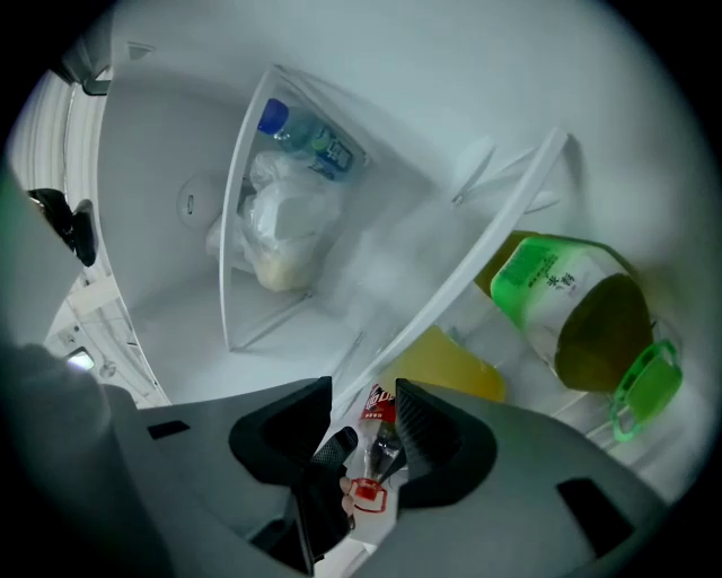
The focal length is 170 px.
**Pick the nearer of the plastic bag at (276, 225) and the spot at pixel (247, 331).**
the plastic bag at (276, 225)

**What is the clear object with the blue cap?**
It is a plastic drink bottle.

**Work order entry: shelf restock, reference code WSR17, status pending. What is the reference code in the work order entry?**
The reference code is WSR17.

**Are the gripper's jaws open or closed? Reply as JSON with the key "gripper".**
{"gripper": "open"}

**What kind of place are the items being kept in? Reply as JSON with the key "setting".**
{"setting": "inside a refrigerator"}

